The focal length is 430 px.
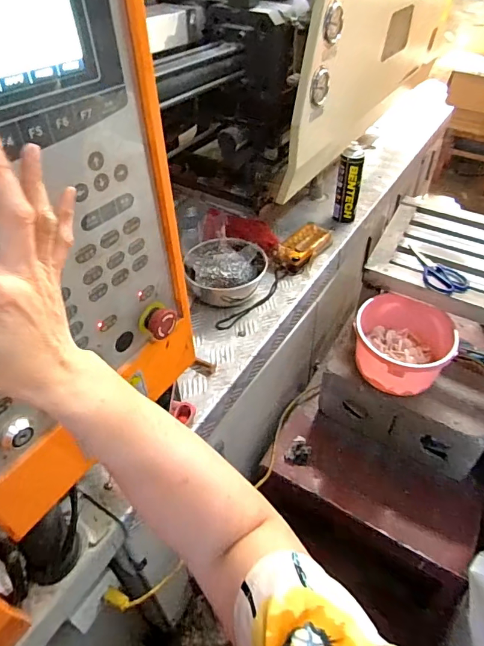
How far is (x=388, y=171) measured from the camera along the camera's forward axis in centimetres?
130.9

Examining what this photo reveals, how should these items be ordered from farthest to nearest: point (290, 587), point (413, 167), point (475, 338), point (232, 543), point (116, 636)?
point (413, 167) > point (475, 338) > point (116, 636) > point (232, 543) > point (290, 587)

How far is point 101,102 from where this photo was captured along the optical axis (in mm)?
348

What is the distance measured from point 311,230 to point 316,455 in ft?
1.858

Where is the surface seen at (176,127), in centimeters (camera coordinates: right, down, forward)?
(-16.7, -50.5, 108.7)

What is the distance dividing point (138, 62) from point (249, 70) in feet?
2.052

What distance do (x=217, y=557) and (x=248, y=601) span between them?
56mm

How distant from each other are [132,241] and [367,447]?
0.821 metres

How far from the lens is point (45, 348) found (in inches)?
11.76

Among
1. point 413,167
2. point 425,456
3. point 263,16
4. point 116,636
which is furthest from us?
point 413,167

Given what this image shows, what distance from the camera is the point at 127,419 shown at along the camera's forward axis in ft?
1.097

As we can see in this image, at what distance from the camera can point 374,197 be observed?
1.215m

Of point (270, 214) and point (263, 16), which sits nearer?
point (263, 16)

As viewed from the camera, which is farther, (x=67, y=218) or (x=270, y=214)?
(x=270, y=214)

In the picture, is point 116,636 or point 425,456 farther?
point 116,636

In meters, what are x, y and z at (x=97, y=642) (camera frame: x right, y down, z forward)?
(-0.316, 0.704, 1.075)

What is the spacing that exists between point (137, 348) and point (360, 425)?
2.289 ft

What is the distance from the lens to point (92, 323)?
453mm

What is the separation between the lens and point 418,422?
0.947 meters

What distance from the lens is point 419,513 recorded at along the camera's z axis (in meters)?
0.988

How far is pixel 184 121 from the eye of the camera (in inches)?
42.45

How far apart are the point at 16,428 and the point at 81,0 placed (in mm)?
362

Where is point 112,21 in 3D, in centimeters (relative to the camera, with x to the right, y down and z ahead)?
(-10.1, -23.8, 32.7)
